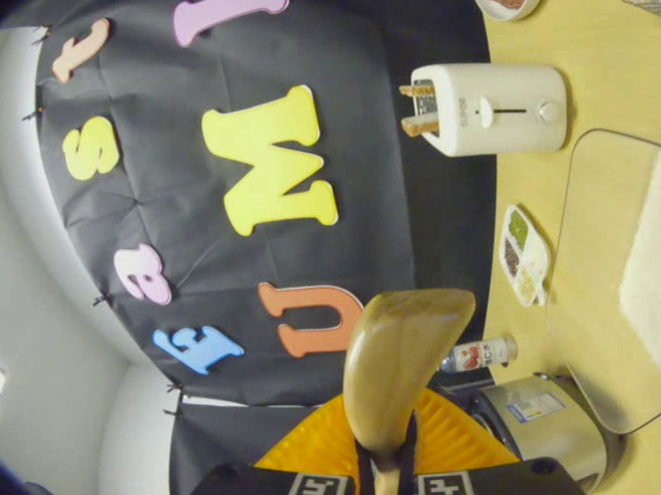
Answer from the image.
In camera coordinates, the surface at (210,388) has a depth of 44.8 inches.
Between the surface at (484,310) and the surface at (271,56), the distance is 35.1 inches.
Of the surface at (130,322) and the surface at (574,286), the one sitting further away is the surface at (130,322).
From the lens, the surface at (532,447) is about 8.8 inches away.
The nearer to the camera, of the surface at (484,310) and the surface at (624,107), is the surface at (624,107).
